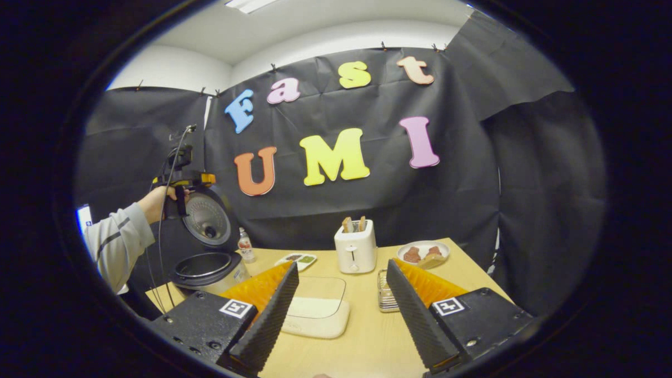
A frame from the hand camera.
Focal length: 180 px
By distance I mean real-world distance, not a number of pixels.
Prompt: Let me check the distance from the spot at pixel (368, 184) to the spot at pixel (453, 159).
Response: Approximately 50.3 cm.

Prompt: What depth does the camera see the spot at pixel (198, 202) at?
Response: That's 43.0 cm.

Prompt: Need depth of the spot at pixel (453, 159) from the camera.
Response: I'd say 80.6 cm.

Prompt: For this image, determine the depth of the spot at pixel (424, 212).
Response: Close to 85.6 cm.

